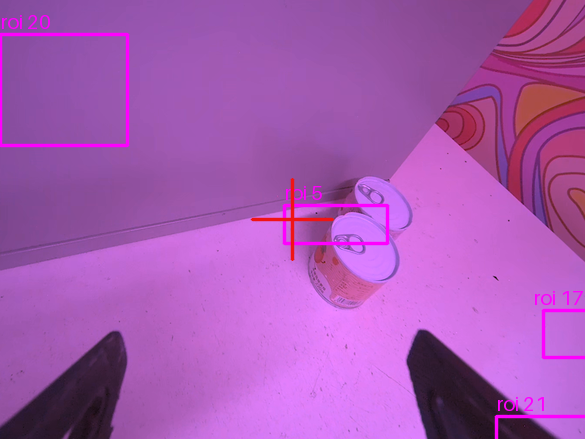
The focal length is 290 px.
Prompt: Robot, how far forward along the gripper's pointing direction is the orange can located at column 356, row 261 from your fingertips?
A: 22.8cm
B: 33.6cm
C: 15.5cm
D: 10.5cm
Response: C: 15.5cm

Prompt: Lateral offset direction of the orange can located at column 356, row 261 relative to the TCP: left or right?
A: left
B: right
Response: B: right

